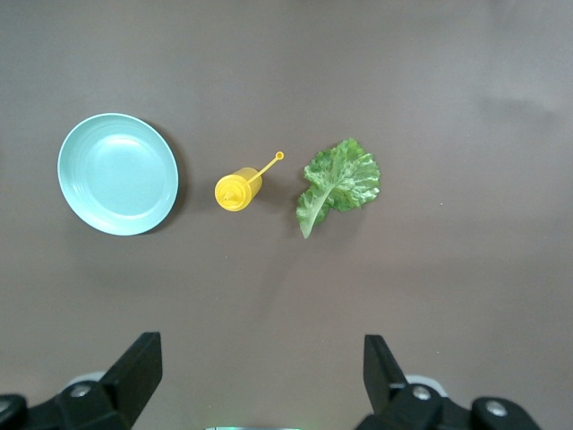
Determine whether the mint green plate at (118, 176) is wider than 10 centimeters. Yep
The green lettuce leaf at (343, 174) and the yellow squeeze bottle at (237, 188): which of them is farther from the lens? The green lettuce leaf
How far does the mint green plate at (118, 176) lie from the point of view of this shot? Roughly 58.2 centimeters
